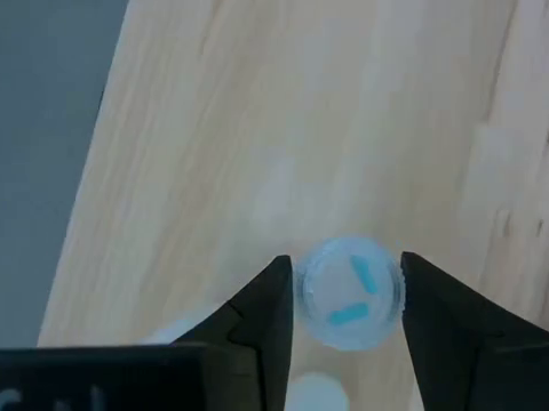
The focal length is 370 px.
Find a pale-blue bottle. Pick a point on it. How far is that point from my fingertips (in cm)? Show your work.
Where the fingertips would meet: pixel (342, 274), depth ~ 11.0 cm
Pale-blue bottle: pixel (349, 292), depth ~ 10.6 cm
Ahead = object depth - fingertip depth = 10.6 - 11.0 = -0.4 cm
Right of the fingertips ~ 0.2 cm
Down from the fingertips ~ 0.5 cm
Distance = sqrt(ahead**2 + right**2 + down**2) = sqrt((-0.4)**2 + 0.2**2 + 0.5**2) = 0.7 cm
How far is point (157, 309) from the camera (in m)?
0.193
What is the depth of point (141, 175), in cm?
19.8
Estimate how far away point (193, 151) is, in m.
0.196
